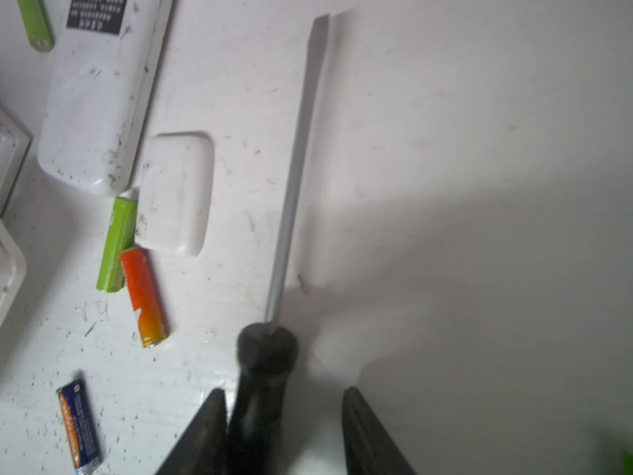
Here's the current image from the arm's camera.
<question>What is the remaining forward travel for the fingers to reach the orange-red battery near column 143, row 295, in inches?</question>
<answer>~1.7 in</answer>
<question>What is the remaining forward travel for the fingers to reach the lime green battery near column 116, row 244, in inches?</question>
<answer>~2.2 in</answer>
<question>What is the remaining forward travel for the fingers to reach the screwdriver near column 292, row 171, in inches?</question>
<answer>~1.8 in</answer>
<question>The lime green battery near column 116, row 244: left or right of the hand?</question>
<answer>left</answer>
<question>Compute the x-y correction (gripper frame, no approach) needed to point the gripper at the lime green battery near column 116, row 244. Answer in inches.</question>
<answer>3.1 in to the left, 1.1 in up</answer>
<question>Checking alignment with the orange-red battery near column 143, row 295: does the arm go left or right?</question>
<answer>left</answer>
